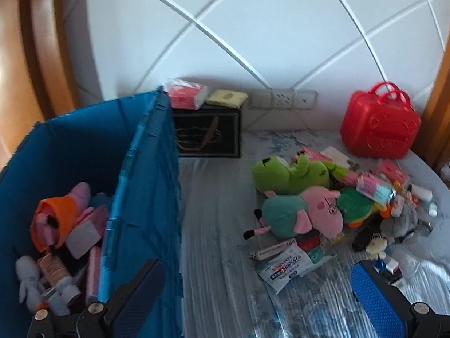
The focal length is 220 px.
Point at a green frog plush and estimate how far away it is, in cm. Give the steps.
Position in the image: (285, 172)
Endpoints: (253, 178), (328, 171)
Size in pixels = sqrt((328 - 253)**2 + (178 - 171)**2) = 75 px
Actual size ~ 19.7 cm
Distance = focal length * actual size / size in pixels = 220 * 19.7 / 75 = 57.8 cm
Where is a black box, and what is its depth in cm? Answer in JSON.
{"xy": [206, 132], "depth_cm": 65.6}
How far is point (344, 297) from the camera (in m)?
0.469
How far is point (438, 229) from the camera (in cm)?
62.2
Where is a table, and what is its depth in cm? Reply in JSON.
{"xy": [221, 314], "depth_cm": 42.9}
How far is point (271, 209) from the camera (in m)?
0.533
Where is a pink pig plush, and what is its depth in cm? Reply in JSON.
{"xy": [304, 212], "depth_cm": 51.3}
